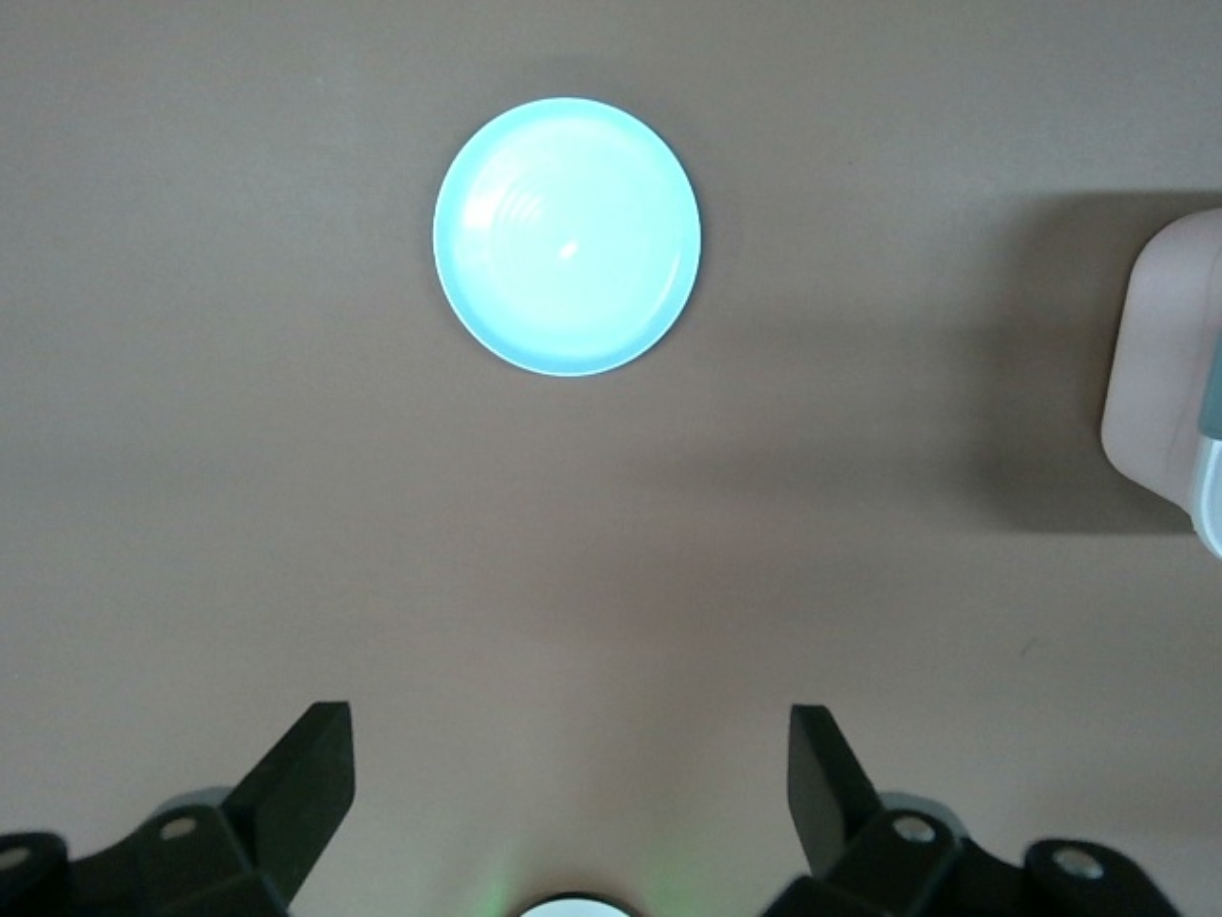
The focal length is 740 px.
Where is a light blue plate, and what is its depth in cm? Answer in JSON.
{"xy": [566, 220], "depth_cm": 51.9}
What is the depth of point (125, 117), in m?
0.507
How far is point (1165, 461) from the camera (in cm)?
47.8
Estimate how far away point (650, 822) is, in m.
0.664
